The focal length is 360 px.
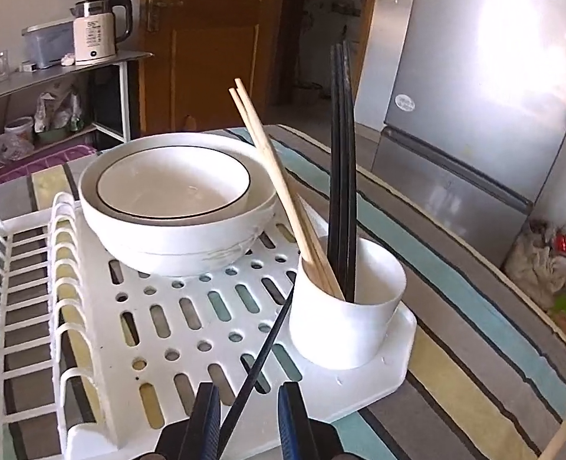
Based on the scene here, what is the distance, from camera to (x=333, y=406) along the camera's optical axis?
0.20 m

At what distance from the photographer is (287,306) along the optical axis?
267mm

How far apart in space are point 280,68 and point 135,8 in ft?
6.67

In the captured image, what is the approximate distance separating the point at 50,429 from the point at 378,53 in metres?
3.04

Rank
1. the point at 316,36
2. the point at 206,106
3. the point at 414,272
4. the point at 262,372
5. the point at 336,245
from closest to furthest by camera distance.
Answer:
the point at 262,372
the point at 336,245
the point at 414,272
the point at 206,106
the point at 316,36

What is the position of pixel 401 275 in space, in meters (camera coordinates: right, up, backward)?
(0.074, -0.027, -0.219)

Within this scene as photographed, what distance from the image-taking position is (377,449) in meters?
0.19

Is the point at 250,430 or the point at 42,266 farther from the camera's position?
the point at 42,266

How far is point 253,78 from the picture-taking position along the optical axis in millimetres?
1785

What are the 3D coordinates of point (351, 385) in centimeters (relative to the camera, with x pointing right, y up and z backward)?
(4.5, -9.6, -21.2)

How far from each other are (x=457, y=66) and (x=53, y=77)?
1.16m

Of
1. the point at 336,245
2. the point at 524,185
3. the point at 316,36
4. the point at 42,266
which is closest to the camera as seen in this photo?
the point at 336,245

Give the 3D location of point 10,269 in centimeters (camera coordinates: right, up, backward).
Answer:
(-23.9, -2.3, -25.5)

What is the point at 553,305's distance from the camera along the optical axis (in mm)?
916

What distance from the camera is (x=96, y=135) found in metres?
1.42

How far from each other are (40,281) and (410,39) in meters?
0.99

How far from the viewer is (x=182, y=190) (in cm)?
30.1

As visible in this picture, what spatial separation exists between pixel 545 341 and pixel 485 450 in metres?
0.17

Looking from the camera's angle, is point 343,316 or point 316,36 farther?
point 316,36

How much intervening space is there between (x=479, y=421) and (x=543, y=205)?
1372 mm

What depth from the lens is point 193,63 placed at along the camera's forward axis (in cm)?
144.7

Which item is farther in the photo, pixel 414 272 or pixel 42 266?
pixel 414 272

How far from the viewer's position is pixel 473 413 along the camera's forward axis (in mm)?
219
